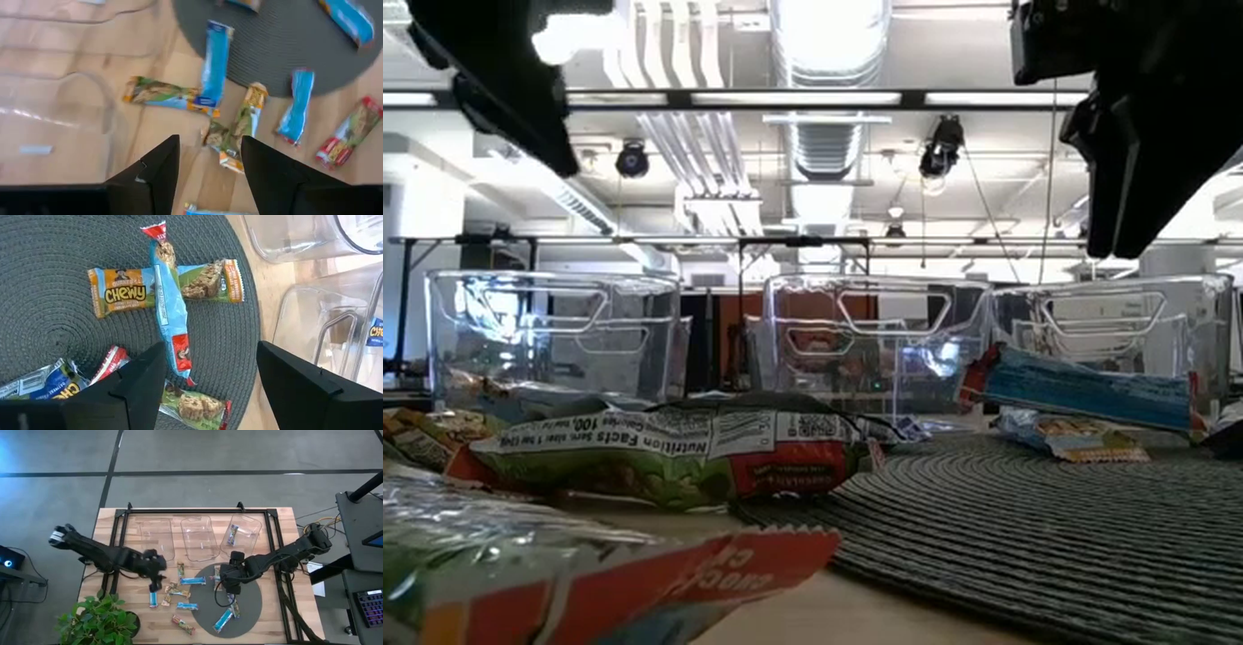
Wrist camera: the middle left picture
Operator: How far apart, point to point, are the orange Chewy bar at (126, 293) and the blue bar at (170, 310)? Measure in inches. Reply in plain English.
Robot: My estimate is 1.8 in.
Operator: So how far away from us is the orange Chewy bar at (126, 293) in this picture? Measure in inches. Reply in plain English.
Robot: The orange Chewy bar at (126, 293) sits about 7.2 in away.
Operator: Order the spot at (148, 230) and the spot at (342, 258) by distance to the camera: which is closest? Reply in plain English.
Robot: Should be the spot at (148, 230).
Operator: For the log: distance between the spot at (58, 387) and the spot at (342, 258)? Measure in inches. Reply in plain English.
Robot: They're about 12.2 in apart.
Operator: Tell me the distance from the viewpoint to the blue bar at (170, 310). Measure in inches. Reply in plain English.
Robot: It's 6.5 in away.
